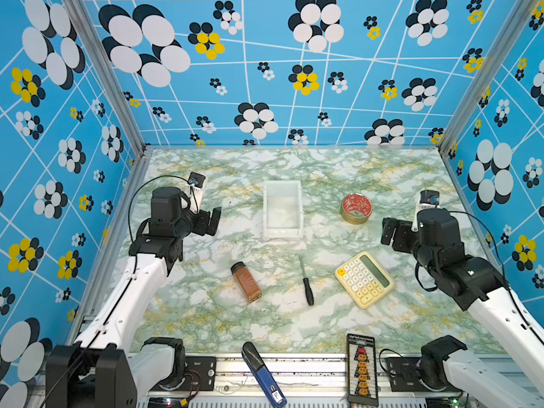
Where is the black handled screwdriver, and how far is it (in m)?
(309, 296), 0.856 m
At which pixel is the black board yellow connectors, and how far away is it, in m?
(361, 365), 0.746 m
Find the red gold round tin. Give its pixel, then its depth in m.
(355, 208), 1.004 m
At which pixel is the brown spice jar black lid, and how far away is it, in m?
(252, 293), 0.841 m
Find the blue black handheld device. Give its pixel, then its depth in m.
(249, 352), 0.733 m
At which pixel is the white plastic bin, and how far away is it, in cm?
(282, 200), 106.9 cm
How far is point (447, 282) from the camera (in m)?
0.533
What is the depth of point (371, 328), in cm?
81.8
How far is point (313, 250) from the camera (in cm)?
95.6
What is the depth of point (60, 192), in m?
0.823
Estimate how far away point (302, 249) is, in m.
0.957
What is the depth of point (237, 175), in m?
1.141
